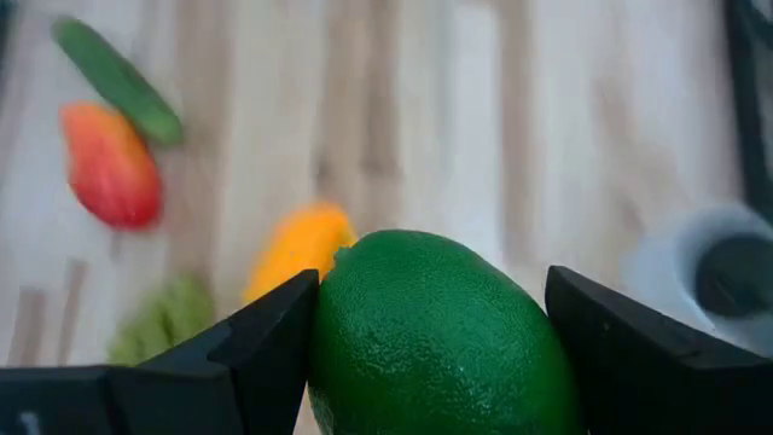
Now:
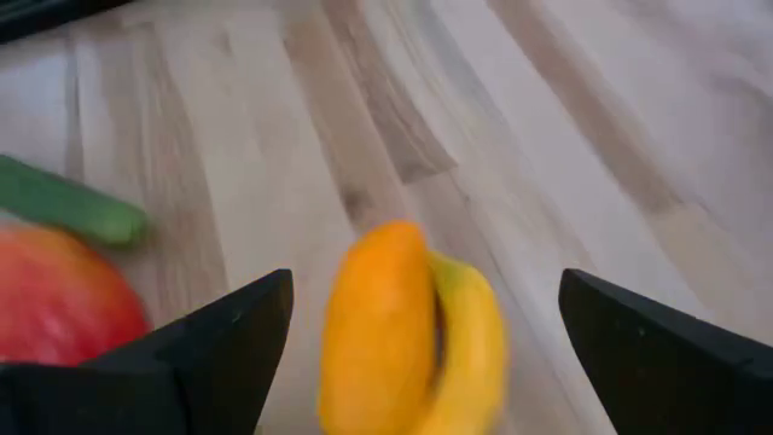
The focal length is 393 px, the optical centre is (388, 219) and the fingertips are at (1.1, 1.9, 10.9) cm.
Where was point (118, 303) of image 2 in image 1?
[148, 185]
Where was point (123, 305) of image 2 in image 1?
[150, 186]
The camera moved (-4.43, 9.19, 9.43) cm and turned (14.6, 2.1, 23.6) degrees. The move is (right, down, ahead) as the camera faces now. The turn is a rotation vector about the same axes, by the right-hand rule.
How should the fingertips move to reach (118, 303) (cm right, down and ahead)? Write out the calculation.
Match in image 1: (148, 185)
Lens distortion: small
Without the rotation = (148, 185) rotated by (-14.6, -2.1, -23.6) degrees = (145, 393)
Shift in y = 393 − 303 = 90 px
Pixels from centre = 393 − 219 = 174 px
Depth = (focal length × move down − pixels from centre × move ahead) ÷ shift = (393 × 9.19 − 174 × 9.43) ÷ 90 = (3611.67 − 1640.82) ÷ 90 = 1970.85 ÷ 90 = 21.9 cm
Right of the camera ≈ -15.2 cm
Down from the camera ≈ 4.8 cm
From the fingertips = (right, down, depth) − fingertips = (-15.2, 4.8, 21.9) − (1.1, 1.9, 10.9) = (-16.3, 2.9, 11.0) cm
Between the fingers? no
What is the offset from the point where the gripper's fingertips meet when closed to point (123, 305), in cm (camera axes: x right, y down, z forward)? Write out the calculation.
Match in image 1: (150, 186)
Lens distortion: small
Without the rotation = (150, 186) rotated by (-14.6, -2.1, -23.6) degrees = (147, 393)
Shift in y = 393 − 305 = 88 px
Pixels from centre = 393 − 219 = 174 px
Depth = (focal length × move down − pixels from centre × move ahead) ÷ shift = (393 × 9.19 − 174 × 9.43) ÷ 88 = (3611.67 − 1640.82) ÷ 88 = 1970.85 ÷ 88 = 22.4 cm
Right of the camera ≈ -15.3 cm
Down from the camera ≈ 5.0 cm
From the fingertips = (right, down, depth) − fingertips = (-15.3, 5.0, 22.4) − (1.1, 1.9, 10.9) = (-16.4, 3.1, 11.5) cm
Between the fingers? no
